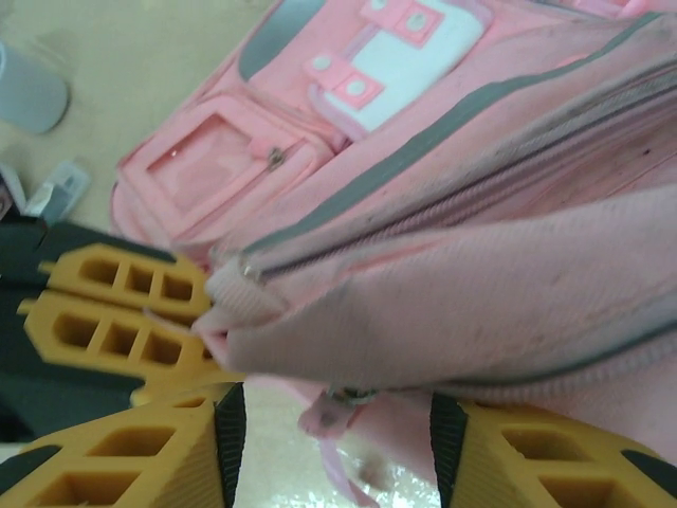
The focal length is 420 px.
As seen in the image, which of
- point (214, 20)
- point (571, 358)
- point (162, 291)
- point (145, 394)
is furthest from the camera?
point (214, 20)

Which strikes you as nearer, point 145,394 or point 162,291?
point 145,394

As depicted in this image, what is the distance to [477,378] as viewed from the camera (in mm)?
78

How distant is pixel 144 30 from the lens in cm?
46.1

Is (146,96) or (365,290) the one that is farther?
(146,96)

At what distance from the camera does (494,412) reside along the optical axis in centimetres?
7.6

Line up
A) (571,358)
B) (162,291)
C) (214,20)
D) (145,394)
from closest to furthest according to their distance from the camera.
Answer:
(571,358) < (145,394) < (162,291) < (214,20)

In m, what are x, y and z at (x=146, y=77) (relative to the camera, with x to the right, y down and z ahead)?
(-0.204, -0.187, 0.445)

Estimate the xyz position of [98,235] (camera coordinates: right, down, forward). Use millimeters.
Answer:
(-79, -5, 138)

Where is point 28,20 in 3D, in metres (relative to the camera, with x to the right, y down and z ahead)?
(-0.398, -0.298, 0.535)

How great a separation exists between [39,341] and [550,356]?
0.393 ft

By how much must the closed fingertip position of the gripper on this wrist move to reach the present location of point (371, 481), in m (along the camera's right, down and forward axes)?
(0.025, 0.130, 0.202)

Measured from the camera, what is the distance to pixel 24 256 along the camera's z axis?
4.72 inches

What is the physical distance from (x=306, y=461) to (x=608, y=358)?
28.6cm

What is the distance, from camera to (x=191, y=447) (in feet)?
0.211

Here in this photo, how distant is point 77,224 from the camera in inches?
5.36

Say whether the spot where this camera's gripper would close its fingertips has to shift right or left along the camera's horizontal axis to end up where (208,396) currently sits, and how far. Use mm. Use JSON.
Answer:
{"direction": "left", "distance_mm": 26}

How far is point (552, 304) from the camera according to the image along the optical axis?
72 mm

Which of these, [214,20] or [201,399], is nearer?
[201,399]

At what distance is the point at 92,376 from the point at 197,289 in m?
0.043

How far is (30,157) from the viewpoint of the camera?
48.2 centimetres

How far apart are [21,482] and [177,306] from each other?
0.264ft

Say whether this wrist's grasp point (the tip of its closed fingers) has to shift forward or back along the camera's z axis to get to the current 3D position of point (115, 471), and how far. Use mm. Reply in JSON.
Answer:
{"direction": "back", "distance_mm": 35}

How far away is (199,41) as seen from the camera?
0.431 meters

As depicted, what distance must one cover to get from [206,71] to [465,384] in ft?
1.401

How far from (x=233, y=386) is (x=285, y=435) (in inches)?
10.32

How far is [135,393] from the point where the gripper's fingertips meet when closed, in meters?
0.057
